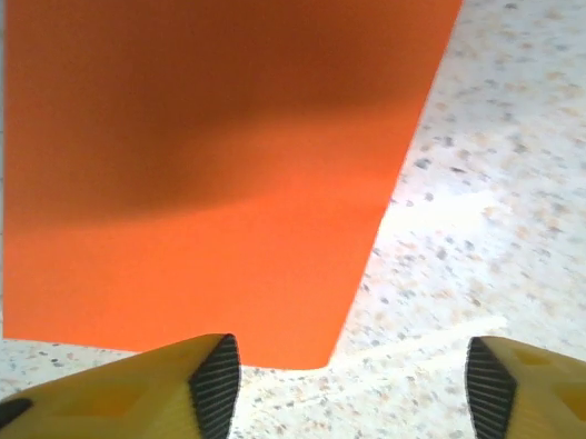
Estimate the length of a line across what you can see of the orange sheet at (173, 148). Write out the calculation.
Actual span ~ 10.7 cm
Edges: (7, 148), (405, 150)
Apparent span = sqrt((405 - 7)**2 + (150 - 148)**2) = 398 px
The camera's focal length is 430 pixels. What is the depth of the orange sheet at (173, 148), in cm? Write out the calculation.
Distance = focal length * actual span / apparent span = 430 * 10.7 / 398 = 11.6 cm
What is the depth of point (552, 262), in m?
0.158
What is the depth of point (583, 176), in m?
0.144
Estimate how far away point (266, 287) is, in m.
0.134
